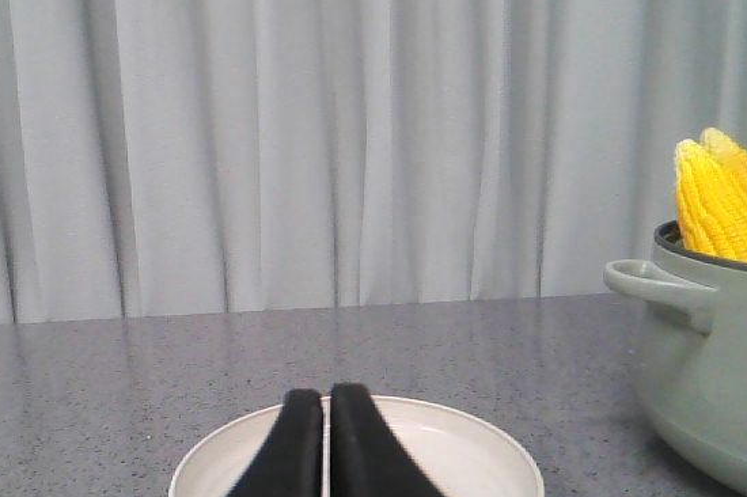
(1) how far forward must the claw go to be level with the white plate @ column 489, row 477
(in inches) No need to be exact.
Solution: 8in
(2) Operator check: the white plate @ column 489, row 477 left or right of TCP?
Solution: Right
(3) Measure the gap from the fingertips to the corn @ column 724, row 197. (in inches) No need to be exact.
Solution: 15in
